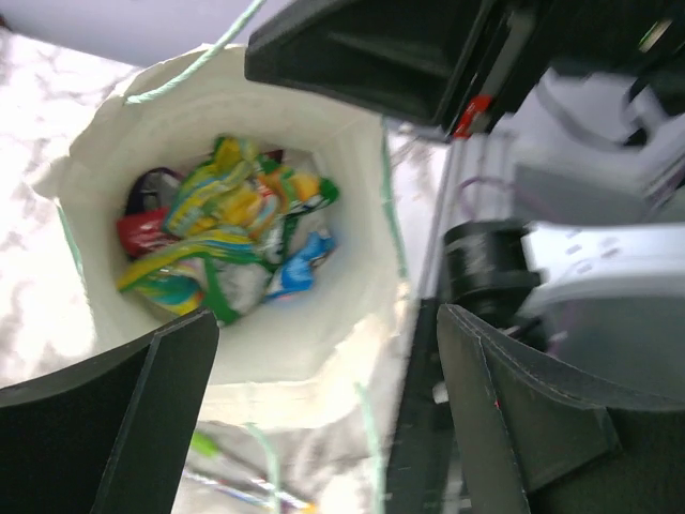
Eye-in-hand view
[request] side-to-side offset of the blue packet at column 293, row 277 from fingertips
Measure in centimeters.
[reply] Left by 4.3 centimetres.
[request] Tell me whether the jaws would still fall short of the blue packet at column 293, row 277 once pushed 40 centimetres along their axis.
[reply] No.
